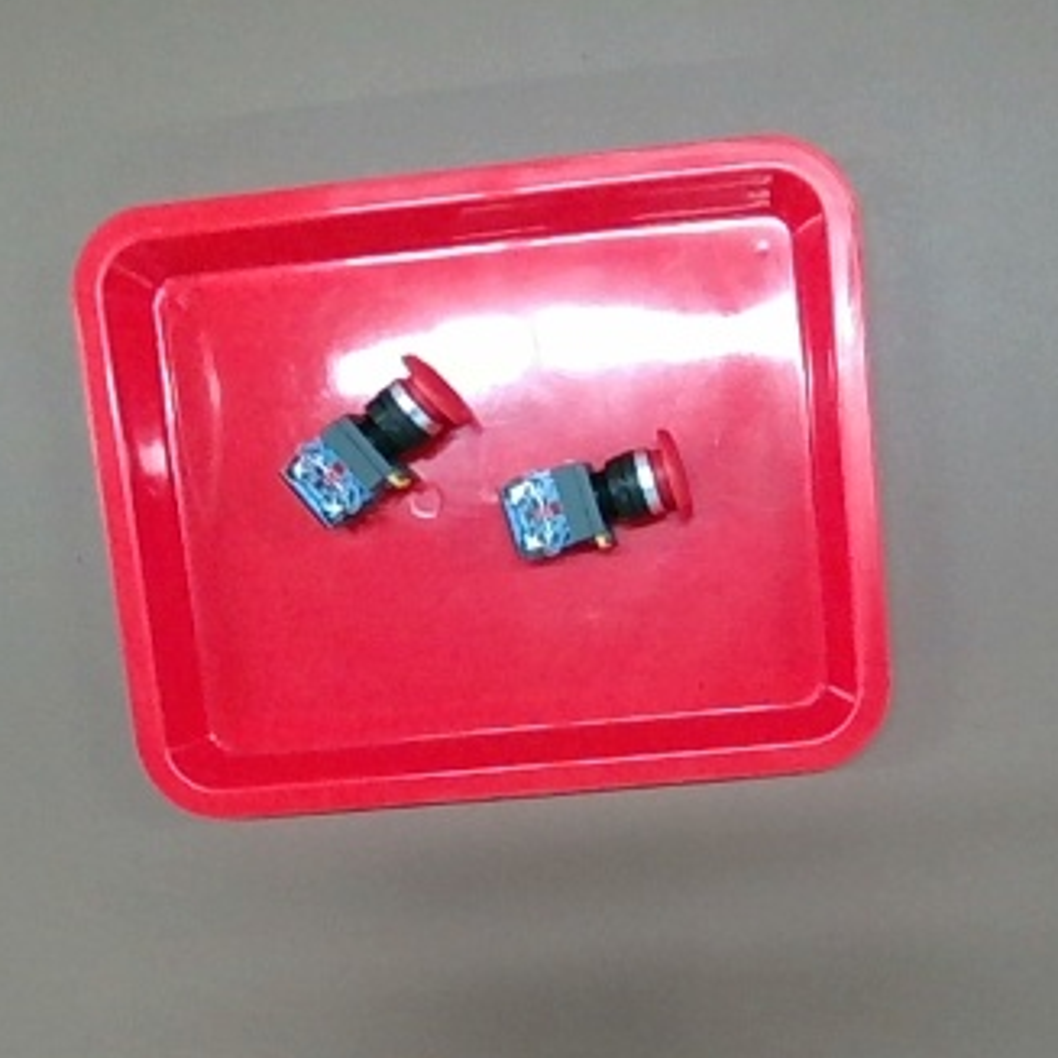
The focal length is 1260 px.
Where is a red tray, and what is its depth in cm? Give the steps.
Location: (609, 302)
Edges: (109, 526), (868, 444)
Size in pixels = √((868 - 109)² + (526 - 444)²) = 763 px
True size ≈ 32.9 cm
Distance = focal length × true size / size in pixels = 1260 × 32.9 / 763 = 54.3 cm
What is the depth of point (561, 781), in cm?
55.7
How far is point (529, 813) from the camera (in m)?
0.583
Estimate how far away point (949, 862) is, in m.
0.577
